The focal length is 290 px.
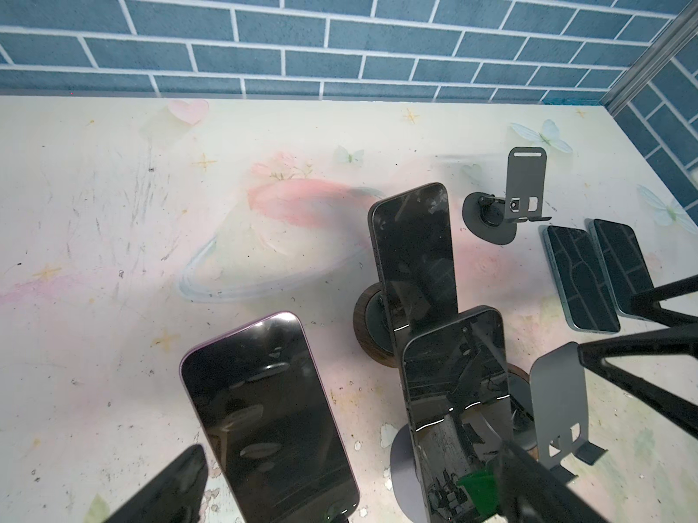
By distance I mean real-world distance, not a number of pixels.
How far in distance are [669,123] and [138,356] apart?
0.935m

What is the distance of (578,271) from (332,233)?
1.127 ft

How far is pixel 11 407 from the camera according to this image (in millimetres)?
237

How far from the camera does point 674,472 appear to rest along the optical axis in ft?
0.996

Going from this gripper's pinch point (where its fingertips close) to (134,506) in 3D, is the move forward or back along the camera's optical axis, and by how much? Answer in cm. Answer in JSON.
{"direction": "back", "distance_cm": 2.5}

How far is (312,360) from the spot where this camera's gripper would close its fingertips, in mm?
96

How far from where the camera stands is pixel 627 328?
38.2 cm

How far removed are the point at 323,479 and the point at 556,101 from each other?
792 mm

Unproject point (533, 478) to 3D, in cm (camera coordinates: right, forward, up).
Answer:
(4.7, 7.1, -5.2)

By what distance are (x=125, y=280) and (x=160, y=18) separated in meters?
0.318

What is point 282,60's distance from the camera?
468 mm

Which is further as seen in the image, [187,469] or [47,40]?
[47,40]

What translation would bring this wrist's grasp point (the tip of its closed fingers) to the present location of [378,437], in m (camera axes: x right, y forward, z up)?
(0.029, 0.181, -0.100)

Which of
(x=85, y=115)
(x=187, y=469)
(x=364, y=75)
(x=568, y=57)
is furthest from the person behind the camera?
(x=568, y=57)

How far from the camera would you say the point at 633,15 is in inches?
21.13

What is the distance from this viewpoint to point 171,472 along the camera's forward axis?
0.075m

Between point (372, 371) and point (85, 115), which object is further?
point (85, 115)

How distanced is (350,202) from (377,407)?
242mm

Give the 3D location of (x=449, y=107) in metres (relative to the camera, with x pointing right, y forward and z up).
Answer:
(0.178, 0.542, 0.251)

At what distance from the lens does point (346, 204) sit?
399 millimetres

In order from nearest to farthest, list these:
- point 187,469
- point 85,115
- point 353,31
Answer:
point 187,469 < point 85,115 < point 353,31

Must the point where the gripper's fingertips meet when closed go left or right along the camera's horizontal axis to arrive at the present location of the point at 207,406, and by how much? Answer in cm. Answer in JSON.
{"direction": "left", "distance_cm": 7.9}

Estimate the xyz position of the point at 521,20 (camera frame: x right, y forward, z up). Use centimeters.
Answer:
(27.4, 49.8, 35.4)

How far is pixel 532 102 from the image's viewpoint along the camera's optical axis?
639 millimetres

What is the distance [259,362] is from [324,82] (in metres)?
0.472

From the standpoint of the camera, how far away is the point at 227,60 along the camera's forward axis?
45.2 cm

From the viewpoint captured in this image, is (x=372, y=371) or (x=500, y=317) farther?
(x=372, y=371)
